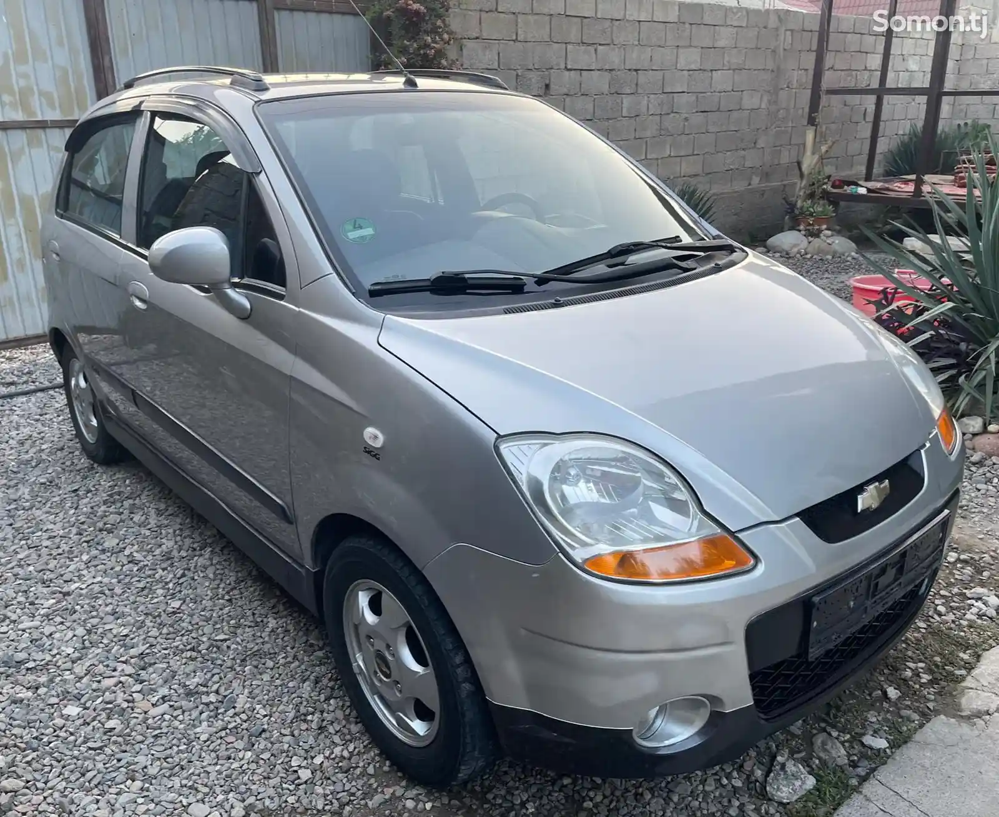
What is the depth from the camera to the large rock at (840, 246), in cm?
1020.3
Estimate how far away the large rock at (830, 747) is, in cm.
251.8
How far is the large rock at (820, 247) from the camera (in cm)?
1010.9
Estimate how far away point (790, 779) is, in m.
2.410
